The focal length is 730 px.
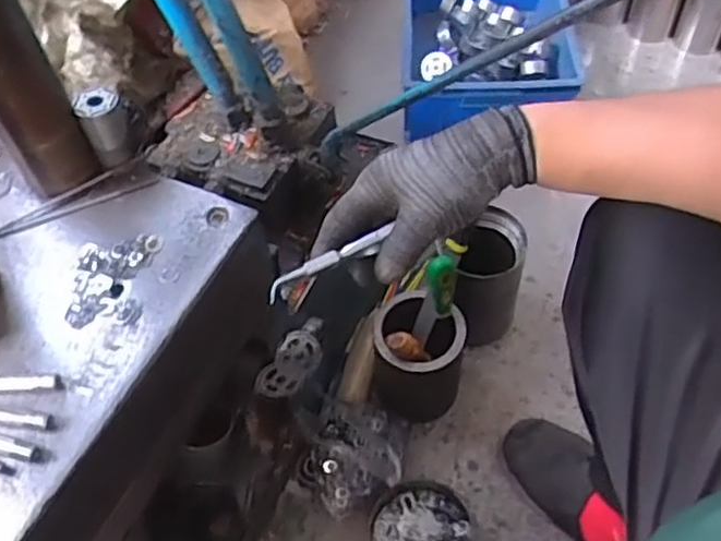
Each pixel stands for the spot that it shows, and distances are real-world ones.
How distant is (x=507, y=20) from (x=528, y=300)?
514mm

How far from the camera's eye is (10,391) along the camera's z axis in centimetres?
54.0

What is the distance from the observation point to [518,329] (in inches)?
41.01

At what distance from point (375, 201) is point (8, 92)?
305mm

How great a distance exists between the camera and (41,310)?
0.589m

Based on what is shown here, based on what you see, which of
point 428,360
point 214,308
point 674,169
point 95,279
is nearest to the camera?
point 674,169

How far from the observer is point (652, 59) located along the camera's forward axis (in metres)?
1.360

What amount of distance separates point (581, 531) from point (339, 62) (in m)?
0.953

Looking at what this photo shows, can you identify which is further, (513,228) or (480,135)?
(513,228)

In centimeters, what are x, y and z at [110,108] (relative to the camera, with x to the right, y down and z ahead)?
(-21.1, -13.7, 61.9)

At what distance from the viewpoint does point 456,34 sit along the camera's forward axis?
1243 millimetres

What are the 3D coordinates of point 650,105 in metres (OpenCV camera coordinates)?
(0.194, -0.111, 0.481)

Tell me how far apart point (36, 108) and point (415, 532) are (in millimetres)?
634

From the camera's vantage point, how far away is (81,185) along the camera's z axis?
661 millimetres

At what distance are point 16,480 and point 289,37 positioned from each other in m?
0.904

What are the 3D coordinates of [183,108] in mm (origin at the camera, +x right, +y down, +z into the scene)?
(-209, -192, 862)

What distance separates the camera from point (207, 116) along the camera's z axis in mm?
831

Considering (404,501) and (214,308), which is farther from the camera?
(404,501)

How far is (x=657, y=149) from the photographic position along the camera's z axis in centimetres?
45.8

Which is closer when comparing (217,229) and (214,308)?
(217,229)

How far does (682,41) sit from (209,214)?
3.588 feet

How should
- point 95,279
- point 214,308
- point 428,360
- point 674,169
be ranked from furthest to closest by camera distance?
point 428,360
point 214,308
point 95,279
point 674,169

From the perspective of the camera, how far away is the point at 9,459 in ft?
1.682
